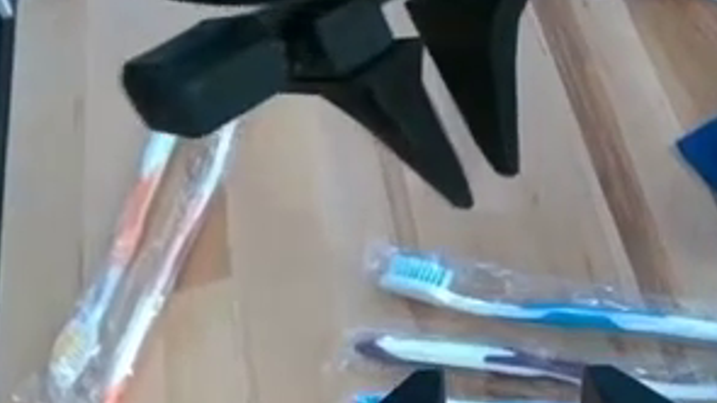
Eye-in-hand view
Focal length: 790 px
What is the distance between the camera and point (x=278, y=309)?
0.376 meters
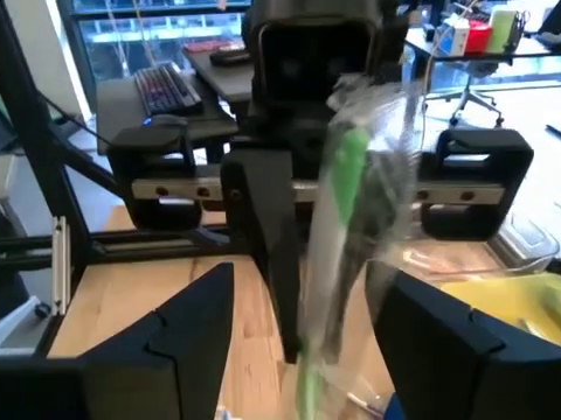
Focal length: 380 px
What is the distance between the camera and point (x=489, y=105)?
3.312 meters
